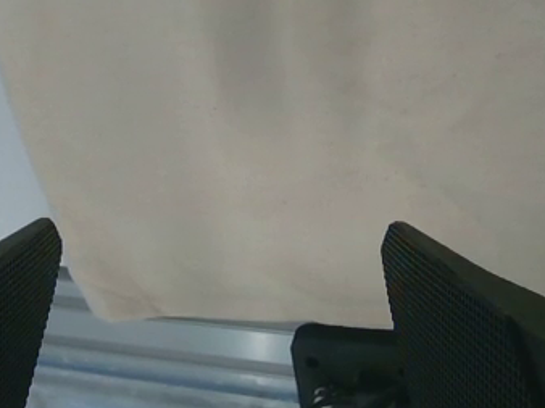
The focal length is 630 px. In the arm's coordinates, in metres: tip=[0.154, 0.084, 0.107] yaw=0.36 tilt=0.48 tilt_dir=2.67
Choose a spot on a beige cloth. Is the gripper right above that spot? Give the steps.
Beige cloth: at (308, 0)
Spot straight below the gripper: (308, 85)
Gap right in the image: about -0.001 m
Gap up in the image: about 0.030 m
Image right, in the arm's axes = (cos(yaw), sin(yaw)) = (cos(0.36), sin(0.36)) = (0.936, 0.352)
Image up, in the arm's axes = (-sin(yaw), cos(yaw)) = (-0.352, 0.936)
Move = gap right * image right + gap up * image up = -0.001 * (0.936, 0.352) + 0.030 * (-0.352, 0.936) = (-0.011, 0.028) m
Goal = tip + move = (0.154, 0.084) + (-0.011, 0.028) = (0.143, 0.112) m
Length of the move = sqrt((-0.011)^2 + 0.028^2) = 0.030 m
Lined up (within 0.02 m)? 0.030 >= 0.02, so no
